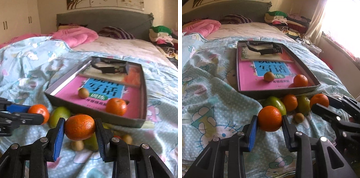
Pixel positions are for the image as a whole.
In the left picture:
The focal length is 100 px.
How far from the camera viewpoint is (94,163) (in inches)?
5.05

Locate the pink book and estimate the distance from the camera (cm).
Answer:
(99, 90), 27.4 cm

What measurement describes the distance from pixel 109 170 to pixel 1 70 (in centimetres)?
48.6

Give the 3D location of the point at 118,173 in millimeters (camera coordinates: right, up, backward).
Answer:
(18, -47, -40)

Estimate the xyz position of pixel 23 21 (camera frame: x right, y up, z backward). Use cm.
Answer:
(-163.5, 181.0, -172.8)

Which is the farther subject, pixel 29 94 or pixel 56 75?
pixel 56 75

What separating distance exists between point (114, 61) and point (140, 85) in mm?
171

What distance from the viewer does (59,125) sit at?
0.310 feet

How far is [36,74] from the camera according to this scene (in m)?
0.370

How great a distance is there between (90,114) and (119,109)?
0.056 metres

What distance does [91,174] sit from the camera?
112mm

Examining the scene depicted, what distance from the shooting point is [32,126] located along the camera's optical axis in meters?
0.165

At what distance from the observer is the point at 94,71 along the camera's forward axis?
0.355 m

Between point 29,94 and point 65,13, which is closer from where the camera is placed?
point 29,94

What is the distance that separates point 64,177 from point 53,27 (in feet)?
9.719

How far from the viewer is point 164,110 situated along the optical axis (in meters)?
0.201

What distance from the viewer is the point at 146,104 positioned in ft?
0.593

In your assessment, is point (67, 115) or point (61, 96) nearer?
point (67, 115)
